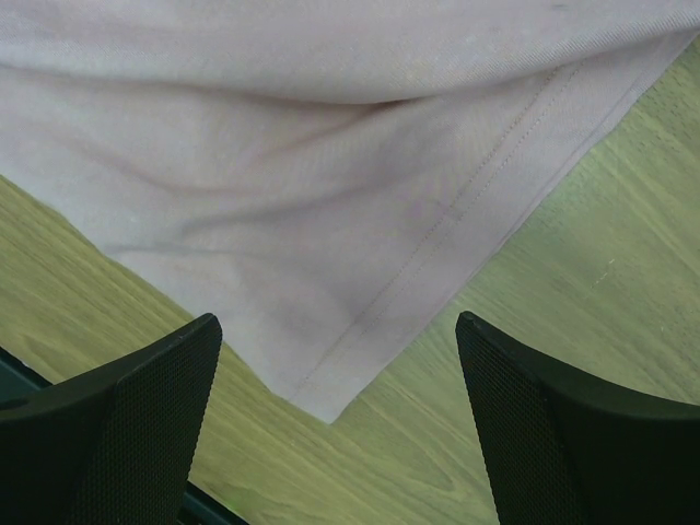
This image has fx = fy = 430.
**Question:** Which is the far one, point (225, 359) or point (232, 171)?
**Answer:** point (225, 359)

**Question:** I'd like the distance from the camera to point (292, 325). (in inches) Leave out the unit.
**Answer:** 8.4

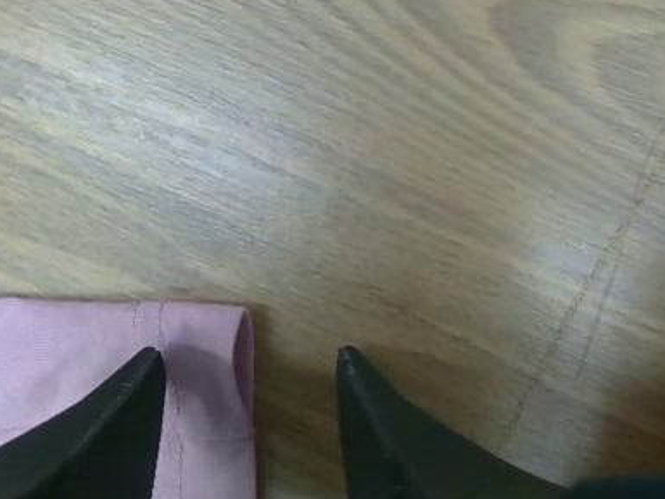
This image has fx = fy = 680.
**Question:** I'd like the distance from the camera to point (456, 385). (in inches) Leave out the unit.
**Answer:** 5.9

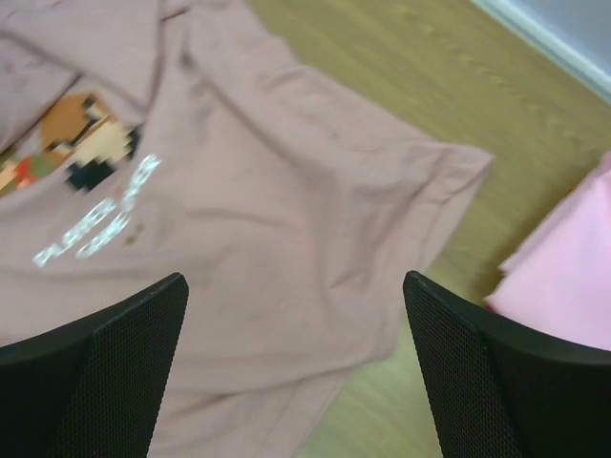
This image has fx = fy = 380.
**Question:** I'd like the distance from the camera to point (413, 171). (in inches) Leave out the unit.
**Answer:** 14.4

